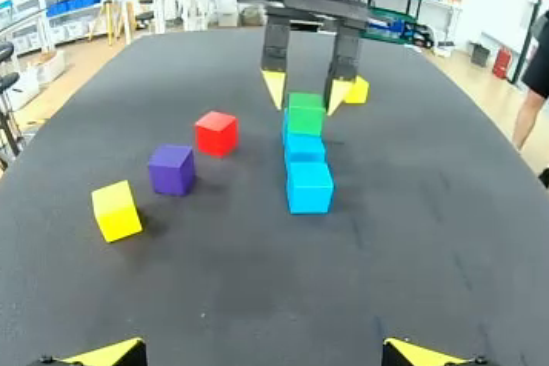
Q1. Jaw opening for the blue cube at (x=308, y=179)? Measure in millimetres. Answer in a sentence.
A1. Edge to edge, the blue cube at (x=308, y=179) spans 33mm.

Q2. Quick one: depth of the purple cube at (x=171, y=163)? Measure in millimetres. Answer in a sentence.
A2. In camera coordinates, the purple cube at (x=171, y=163) has a depth of 244mm.

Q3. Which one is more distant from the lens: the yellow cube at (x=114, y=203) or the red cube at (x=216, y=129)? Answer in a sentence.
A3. Comparing the yellow cube at (x=114, y=203) with the red cube at (x=216, y=129), the object at greater depth is the red cube.

